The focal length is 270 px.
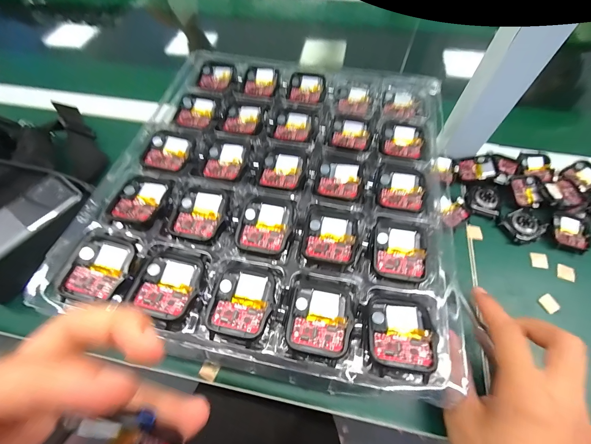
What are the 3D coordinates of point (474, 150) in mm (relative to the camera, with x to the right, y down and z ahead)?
(219, -87, 333)

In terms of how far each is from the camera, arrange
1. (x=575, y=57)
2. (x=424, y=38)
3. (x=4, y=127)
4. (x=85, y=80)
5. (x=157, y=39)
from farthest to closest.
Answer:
(x=157, y=39)
(x=85, y=80)
(x=575, y=57)
(x=424, y=38)
(x=4, y=127)

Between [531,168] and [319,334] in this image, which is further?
[531,168]

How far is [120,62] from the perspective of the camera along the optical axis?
135.7cm

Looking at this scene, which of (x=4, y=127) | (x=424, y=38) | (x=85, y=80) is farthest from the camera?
(x=85, y=80)

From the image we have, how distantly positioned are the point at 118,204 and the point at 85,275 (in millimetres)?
54

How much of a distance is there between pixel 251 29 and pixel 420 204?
7.471ft

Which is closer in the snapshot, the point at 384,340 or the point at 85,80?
the point at 384,340

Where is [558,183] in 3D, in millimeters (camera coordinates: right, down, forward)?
(302, -44, 313)

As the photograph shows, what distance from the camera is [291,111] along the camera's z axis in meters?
0.27

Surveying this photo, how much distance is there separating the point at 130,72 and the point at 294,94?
158.7 centimetres

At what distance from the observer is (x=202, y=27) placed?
2.06 m

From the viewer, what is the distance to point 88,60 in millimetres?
1213

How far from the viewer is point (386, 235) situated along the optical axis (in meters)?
0.19

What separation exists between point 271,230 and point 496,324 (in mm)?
181

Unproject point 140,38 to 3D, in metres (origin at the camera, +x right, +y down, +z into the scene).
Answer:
(-0.811, -0.960, 1.426)

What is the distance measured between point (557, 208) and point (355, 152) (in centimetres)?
25.3

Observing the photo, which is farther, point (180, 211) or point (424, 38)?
point (424, 38)

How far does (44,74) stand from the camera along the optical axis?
109.3 centimetres

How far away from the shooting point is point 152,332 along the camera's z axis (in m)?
0.12

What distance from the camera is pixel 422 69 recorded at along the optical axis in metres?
0.67

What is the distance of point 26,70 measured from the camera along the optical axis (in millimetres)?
1014

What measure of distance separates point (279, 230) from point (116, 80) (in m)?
1.65
